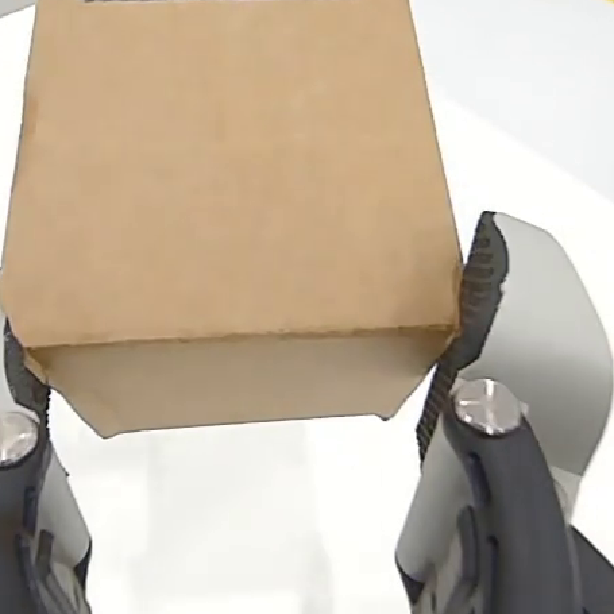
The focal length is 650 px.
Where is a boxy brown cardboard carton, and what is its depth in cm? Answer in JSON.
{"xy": [228, 235], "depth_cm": 12.0}
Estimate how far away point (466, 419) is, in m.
0.089
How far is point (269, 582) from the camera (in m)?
0.327
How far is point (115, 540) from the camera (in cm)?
34.1
